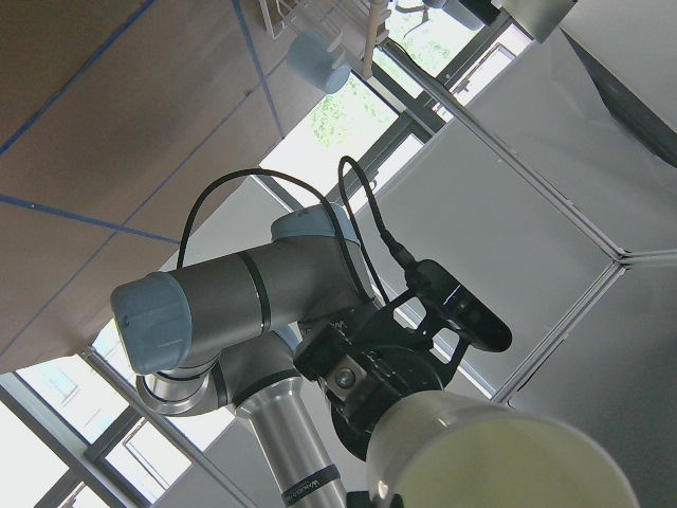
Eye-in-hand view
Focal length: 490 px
What depth does the camera see point column 583, row 145 at?
(A) 558.4 cm
(B) 67.5 cm
(C) 136.5 cm
(D) 276.1 cm
(D) 276.1 cm
Quick one: depth of point column 358, row 378?
(A) 11.7 cm
(B) 25.4 cm
(C) 2.5 cm
(D) 5.4 cm
(B) 25.4 cm
How far back from the lens is point column 106, row 120?
(A) 65.6 cm
(B) 134.8 cm
(C) 31.9 cm
(A) 65.6 cm
How much is the distance from point column 331, row 84 to point column 269, row 112?
(A) 38.2 cm
(B) 80.9 cm
(A) 38.2 cm
From the camera's point of view, which is nearer: point column 403, row 449 or point column 331, row 84?
(A) point column 403, row 449
(B) point column 331, row 84
(A) point column 403, row 449
Point column 485, row 318 is how far from the camera?
(A) 34.3 cm
(B) 17.3 cm
(A) 34.3 cm
Less than 60 cm between the lens and point column 269, row 112?
(A) Yes
(B) No
(B) No
what's the real distance point column 403, row 449 to point column 485, row 318
(A) 11.4 cm
(B) 34.5 cm
(C) 19.8 cm
(D) 6.5 cm
(C) 19.8 cm
